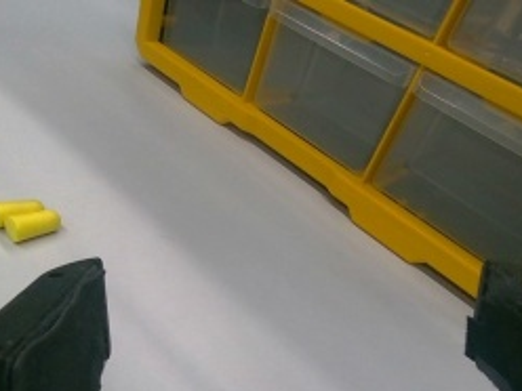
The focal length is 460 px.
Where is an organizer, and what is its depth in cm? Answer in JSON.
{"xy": [474, 167], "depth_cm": 26.6}
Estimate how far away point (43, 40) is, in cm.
40.5
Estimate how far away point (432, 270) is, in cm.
30.4
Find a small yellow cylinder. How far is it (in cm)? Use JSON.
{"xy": [32, 225], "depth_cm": 21.4}
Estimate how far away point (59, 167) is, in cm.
27.1
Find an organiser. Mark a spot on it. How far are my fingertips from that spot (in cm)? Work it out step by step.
Where the fingertips would meet: at (285, 278), depth ≈ 11.2 cm
Organiser: at (335, 78), depth ≈ 30.8 cm
Ahead = object depth - fingertip depth = 30.8 - 11.2 = 19.6 cm
Right of the fingertips ≈ 4.9 cm
Down from the fingertips ≈ -12.4 cm
Distance = √(ahead² + right² + down²) = √(19.6² + 4.9² + (-12.4)²) = 23.7 cm
